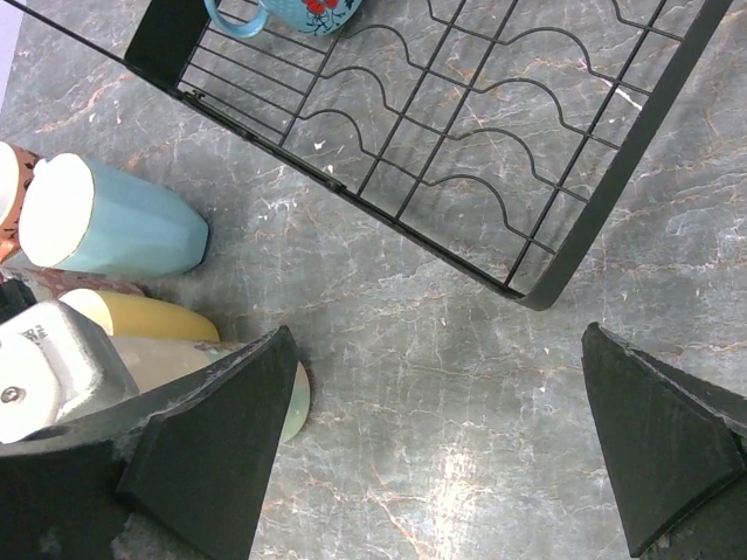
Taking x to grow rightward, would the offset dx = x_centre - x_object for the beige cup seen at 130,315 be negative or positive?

positive

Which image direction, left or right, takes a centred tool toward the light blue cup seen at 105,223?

left

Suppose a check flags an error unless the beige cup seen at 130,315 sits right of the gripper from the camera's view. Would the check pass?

no

